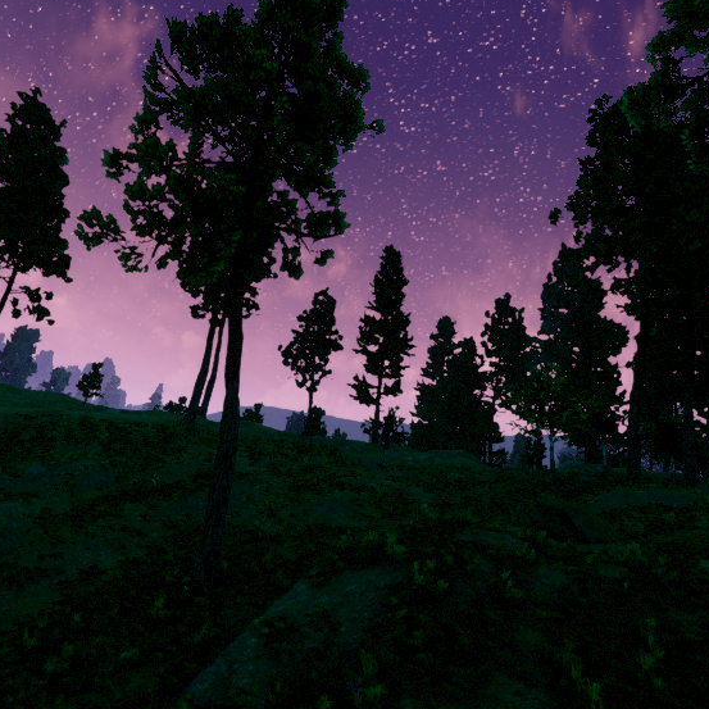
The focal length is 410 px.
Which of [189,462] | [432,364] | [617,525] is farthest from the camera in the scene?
[432,364]

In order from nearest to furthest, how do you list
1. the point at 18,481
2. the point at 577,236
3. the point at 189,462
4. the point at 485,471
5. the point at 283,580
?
the point at 283,580, the point at 18,481, the point at 189,462, the point at 485,471, the point at 577,236

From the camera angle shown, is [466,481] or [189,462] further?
[466,481]

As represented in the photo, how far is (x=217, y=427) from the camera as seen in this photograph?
3905cm

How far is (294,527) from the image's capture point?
57.3 ft

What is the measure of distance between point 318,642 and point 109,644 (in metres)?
5.34

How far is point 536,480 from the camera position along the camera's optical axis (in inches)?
1198

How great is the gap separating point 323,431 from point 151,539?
150 feet

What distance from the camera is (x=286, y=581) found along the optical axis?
11549 millimetres

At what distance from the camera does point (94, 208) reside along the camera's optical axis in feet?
32.0

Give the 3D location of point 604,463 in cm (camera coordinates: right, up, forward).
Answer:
(1778, -778, 2910)

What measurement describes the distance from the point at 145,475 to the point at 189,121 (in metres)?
18.4

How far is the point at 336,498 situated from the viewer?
839 inches

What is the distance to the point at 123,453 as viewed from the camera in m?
24.2

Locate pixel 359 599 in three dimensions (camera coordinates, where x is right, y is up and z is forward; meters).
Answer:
(0.10, -4.55, 7.65)

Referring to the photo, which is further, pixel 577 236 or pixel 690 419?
pixel 577 236

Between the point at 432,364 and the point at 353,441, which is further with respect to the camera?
the point at 432,364

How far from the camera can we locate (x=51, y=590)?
11.4m

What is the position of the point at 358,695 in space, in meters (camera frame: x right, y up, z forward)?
(0.05, -4.18, 5.06)

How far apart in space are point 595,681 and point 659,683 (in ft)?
2.85

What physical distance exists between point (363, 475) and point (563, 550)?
1634 centimetres

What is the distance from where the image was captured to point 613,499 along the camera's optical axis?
20.7 meters

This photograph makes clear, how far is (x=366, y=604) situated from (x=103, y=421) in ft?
106
